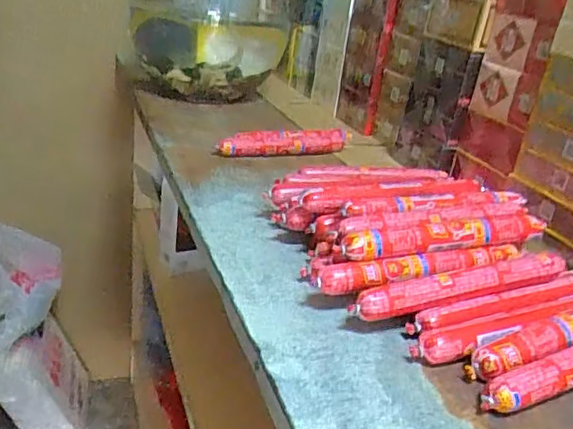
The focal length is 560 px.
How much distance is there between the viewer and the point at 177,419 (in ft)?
3.411

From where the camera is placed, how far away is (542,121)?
499mm

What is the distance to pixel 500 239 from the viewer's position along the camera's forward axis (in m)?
0.409

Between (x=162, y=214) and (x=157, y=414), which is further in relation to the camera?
(x=157, y=414)

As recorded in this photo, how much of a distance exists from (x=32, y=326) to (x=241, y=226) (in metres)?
0.770

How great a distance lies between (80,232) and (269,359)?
1122 mm

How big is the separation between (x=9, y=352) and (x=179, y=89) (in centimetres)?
59.3

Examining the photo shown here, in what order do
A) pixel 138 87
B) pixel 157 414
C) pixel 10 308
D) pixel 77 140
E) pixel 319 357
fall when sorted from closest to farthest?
pixel 319 357 → pixel 138 87 → pixel 10 308 → pixel 77 140 → pixel 157 414

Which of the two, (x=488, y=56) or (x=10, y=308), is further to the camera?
(x=10, y=308)

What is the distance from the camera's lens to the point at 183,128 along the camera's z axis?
2.309 ft

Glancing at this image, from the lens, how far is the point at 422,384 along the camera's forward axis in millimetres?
322

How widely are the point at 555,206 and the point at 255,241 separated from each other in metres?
0.257

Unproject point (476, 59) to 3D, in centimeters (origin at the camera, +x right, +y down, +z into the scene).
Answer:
(19.1, -15.7, 57.4)

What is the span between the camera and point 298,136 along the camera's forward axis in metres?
0.664

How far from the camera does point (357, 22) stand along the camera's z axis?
80.7 centimetres

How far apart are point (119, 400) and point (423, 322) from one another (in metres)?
1.152

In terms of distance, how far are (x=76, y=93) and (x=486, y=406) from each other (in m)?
0.969

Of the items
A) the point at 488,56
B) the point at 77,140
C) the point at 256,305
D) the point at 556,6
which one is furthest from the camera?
the point at 77,140

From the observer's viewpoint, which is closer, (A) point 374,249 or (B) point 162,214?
(A) point 374,249

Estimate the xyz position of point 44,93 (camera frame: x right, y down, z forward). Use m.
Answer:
(-0.478, -0.239, 1.074)

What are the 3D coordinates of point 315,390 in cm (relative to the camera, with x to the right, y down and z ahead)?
(1.6, 9.5, 30.1)

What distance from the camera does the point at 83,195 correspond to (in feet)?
4.130

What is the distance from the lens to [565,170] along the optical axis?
46.8cm
